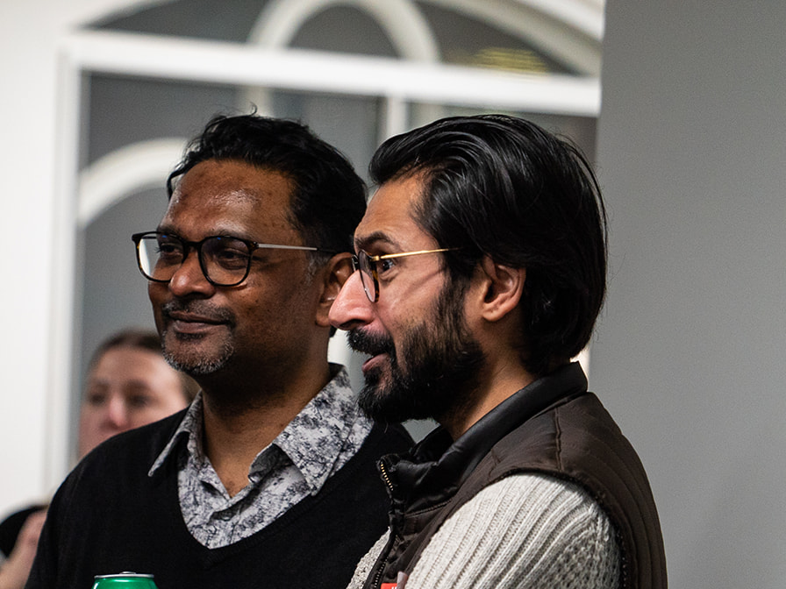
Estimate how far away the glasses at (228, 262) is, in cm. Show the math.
Opposite edges: (134, 241), (324, 250)
Physical span ≈ 17.5 cm
Span in the image = √((324 - 134)² + (250 - 241)²) = 190 px
Focal length ≈ 6970 px
Distance = focal length × physical span / span in the image = 6970 × 17.5 / 190 = 642.0 cm
